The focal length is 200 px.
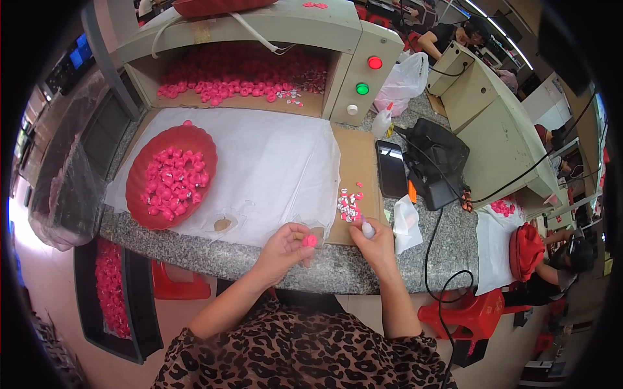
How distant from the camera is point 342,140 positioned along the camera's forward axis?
47.5 centimetres

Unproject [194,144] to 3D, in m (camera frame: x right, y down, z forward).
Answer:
(-0.289, -0.161, 0.395)

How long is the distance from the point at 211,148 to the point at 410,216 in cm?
49.6

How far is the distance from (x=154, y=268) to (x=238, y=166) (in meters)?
0.585

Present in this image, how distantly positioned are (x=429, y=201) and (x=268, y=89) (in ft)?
1.718

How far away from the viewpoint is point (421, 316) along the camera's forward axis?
1087mm

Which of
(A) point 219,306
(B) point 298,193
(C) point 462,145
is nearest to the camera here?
(A) point 219,306

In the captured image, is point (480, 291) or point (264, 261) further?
point (480, 291)

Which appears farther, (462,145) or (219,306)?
(462,145)

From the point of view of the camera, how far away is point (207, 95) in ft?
1.396

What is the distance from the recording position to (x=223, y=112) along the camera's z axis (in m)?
0.440

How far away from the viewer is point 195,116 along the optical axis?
16.87 inches

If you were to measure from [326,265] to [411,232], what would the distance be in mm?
217

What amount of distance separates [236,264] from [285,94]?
1.467 feet

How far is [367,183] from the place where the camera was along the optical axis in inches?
17.82

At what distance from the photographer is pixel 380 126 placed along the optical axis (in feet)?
1.554

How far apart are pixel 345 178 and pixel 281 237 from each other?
0.202 m

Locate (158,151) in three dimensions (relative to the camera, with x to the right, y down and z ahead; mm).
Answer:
(-389, -147, 363)

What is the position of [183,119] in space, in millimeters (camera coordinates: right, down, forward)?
(-365, -254, 416)

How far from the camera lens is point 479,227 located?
1.628 feet

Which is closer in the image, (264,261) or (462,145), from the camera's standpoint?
(264,261)

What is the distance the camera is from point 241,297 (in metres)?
0.296

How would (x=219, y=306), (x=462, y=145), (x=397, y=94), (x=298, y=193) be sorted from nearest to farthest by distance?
(x=219, y=306), (x=298, y=193), (x=462, y=145), (x=397, y=94)
